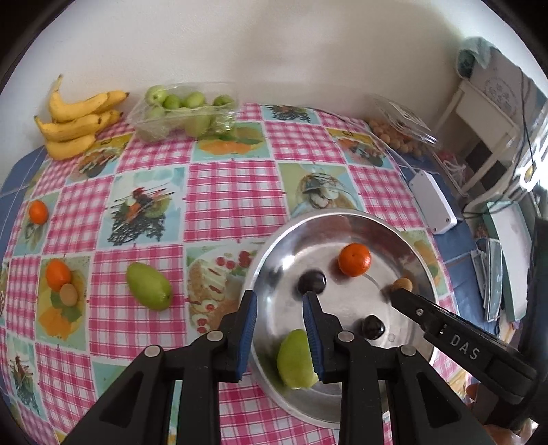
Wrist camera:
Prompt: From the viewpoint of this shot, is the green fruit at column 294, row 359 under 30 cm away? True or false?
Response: True

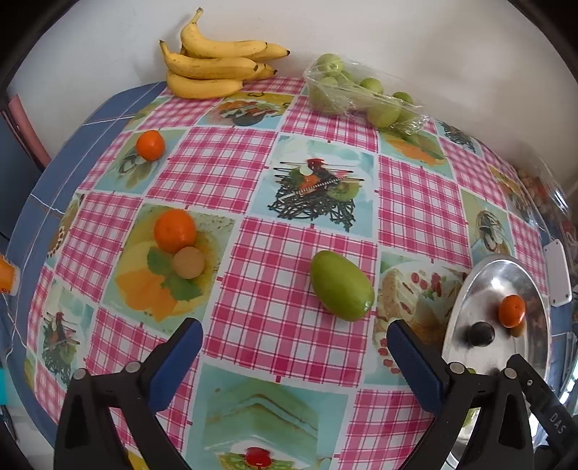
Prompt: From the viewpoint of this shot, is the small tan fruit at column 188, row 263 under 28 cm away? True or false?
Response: True

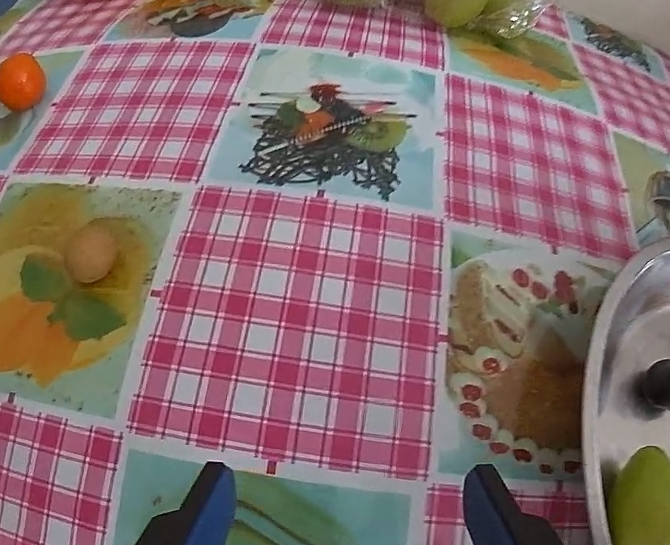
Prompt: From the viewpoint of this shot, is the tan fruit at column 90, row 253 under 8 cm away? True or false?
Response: False

